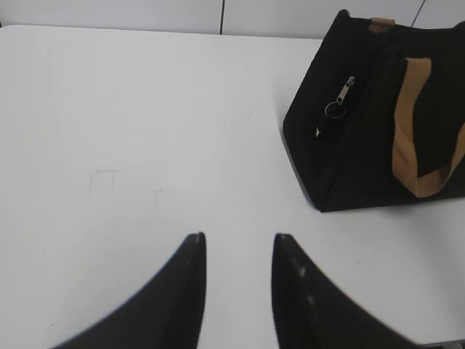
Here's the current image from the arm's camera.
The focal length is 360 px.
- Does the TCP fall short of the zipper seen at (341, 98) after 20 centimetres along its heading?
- yes
